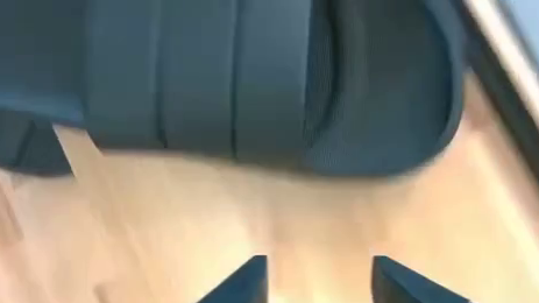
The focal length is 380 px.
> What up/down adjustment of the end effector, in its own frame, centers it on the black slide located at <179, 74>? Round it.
Shift 5cm up.
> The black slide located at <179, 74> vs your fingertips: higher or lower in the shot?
In the shot, the black slide located at <179, 74> appears higher than the fingertips.
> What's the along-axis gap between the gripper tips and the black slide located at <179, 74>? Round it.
9cm.
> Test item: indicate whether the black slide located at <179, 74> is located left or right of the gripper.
It's left for the black slide located at <179, 74>.
